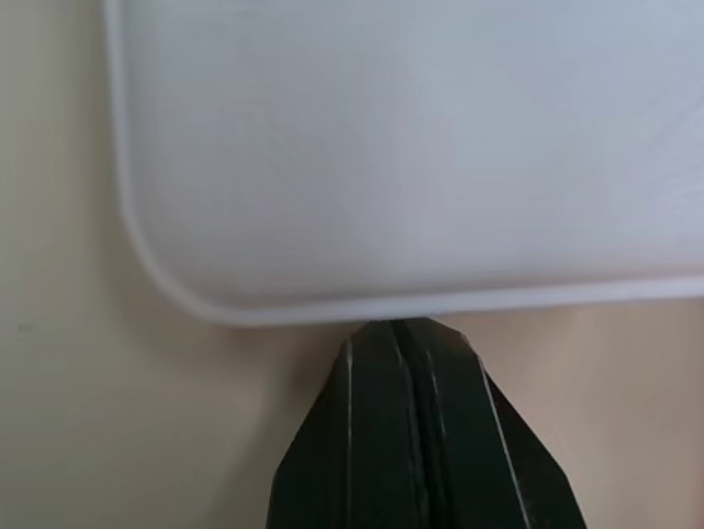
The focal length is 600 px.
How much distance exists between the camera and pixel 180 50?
0.07 meters

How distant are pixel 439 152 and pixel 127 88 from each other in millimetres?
40

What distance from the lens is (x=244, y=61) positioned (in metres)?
0.07

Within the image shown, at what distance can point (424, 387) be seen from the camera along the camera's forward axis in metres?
0.07

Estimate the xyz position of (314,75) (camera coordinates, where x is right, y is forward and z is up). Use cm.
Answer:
(-0.5, 7.6, 2.4)

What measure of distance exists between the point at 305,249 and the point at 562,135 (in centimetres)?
3.7

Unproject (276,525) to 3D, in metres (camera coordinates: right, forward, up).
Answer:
(-0.007, 0.057, -0.026)

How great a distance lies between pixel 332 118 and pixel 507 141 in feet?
0.08

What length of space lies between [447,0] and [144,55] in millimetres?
39

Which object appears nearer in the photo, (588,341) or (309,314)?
(309,314)

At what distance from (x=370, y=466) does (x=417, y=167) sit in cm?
3.7

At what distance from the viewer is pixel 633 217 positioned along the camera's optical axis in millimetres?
80

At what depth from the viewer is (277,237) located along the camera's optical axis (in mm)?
73

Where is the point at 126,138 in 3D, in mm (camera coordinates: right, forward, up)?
(-28, 74, 16)

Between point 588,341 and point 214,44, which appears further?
point 588,341

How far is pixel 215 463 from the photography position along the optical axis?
0.09 m

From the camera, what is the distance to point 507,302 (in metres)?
0.08

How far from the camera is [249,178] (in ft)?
0.24

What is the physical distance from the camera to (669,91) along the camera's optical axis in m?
0.08

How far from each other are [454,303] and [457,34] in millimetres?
35
